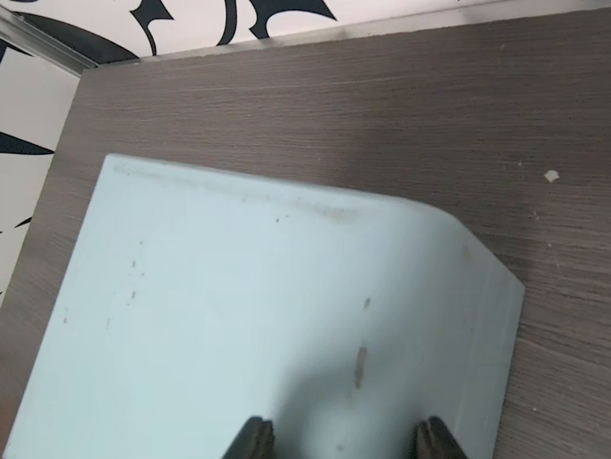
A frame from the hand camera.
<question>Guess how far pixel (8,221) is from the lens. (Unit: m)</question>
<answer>That's 0.695 metres.</answer>
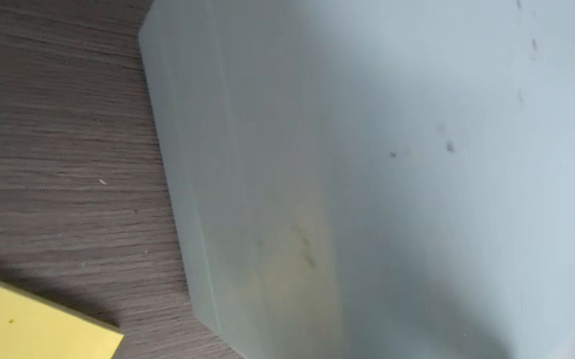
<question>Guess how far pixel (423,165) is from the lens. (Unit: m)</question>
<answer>That's 0.076 metres.</answer>
